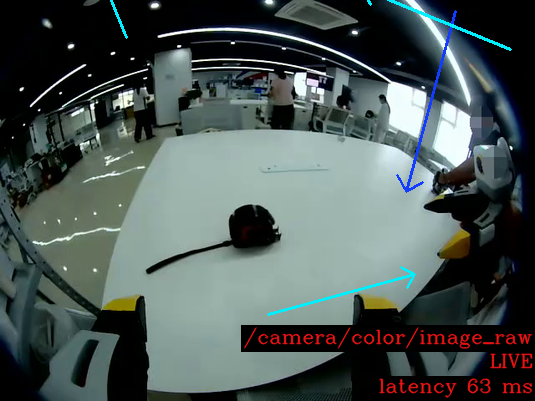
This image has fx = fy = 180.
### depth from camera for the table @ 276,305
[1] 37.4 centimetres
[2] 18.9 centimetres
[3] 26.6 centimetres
[3]

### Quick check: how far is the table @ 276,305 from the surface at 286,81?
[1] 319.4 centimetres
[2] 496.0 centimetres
[1]

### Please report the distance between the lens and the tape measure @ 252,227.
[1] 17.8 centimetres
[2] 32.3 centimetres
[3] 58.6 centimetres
[2]

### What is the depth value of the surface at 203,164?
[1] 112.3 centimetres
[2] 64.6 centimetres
[2]

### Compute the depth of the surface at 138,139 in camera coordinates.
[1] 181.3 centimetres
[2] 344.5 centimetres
[2]

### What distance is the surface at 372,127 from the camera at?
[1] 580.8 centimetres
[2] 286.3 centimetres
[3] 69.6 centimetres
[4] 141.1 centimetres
[2]

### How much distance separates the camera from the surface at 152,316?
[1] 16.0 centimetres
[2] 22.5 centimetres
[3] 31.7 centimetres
[2]

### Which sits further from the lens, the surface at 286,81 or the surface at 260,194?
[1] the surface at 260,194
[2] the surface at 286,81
[2]

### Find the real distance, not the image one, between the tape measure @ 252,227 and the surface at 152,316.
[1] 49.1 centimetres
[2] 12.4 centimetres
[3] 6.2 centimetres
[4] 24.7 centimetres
[4]

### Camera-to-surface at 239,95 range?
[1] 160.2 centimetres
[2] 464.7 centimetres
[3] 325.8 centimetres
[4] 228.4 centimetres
[2]

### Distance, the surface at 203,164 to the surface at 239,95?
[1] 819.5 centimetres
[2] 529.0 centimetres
[2]

